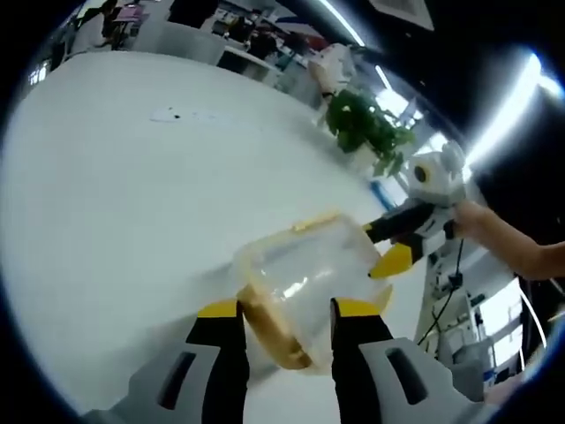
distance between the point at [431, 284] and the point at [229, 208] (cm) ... 443.6
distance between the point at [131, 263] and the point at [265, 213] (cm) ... 17.4
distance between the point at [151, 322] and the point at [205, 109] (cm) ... 38.0
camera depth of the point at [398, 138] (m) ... 0.522
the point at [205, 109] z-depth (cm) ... 32.2
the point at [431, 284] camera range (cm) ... 291.9
